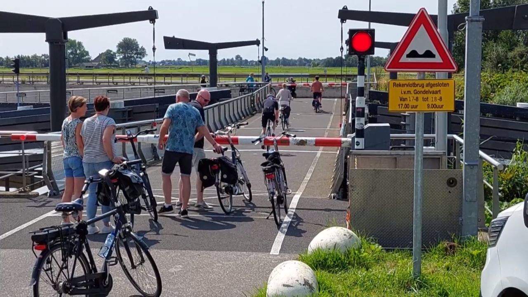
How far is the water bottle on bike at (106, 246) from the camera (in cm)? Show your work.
Edges: (113, 234), (101, 257)
Real size ≈ 23.5 cm
Apparent size = √((113 - 101)² + (257 - 234)²) = 26 px
Focal length ≈ 710 px
Distance from the camera = focal length × real size / apparent size = 710 × 23.5 / 26 = 641.7 cm
